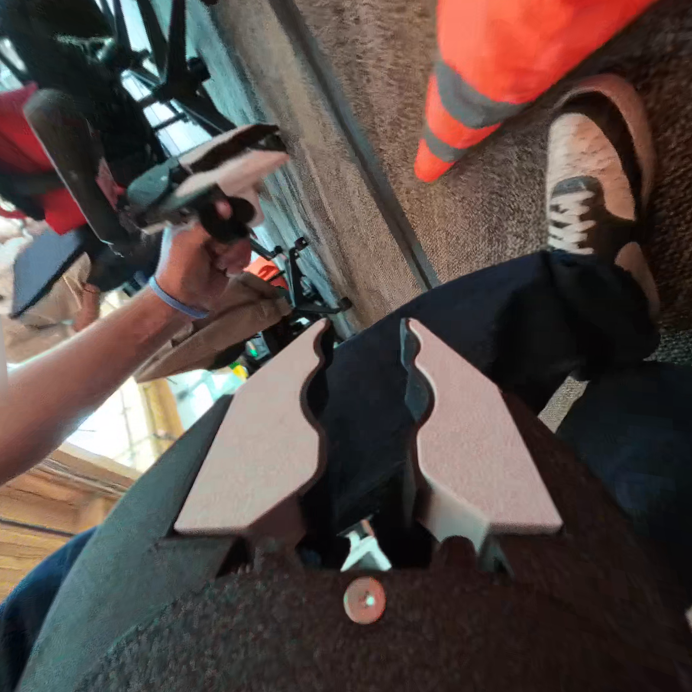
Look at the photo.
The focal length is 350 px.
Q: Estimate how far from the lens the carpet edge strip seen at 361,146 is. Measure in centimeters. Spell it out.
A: eighty centimetres
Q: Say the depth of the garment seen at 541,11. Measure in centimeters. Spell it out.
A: twenty-one centimetres
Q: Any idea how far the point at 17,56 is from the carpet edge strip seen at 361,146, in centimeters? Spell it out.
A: eighty-two centimetres
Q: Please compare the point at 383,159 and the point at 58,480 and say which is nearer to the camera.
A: the point at 383,159
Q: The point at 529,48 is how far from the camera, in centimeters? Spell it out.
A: twenty-four centimetres
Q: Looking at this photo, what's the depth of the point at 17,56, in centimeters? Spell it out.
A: eighty-nine centimetres
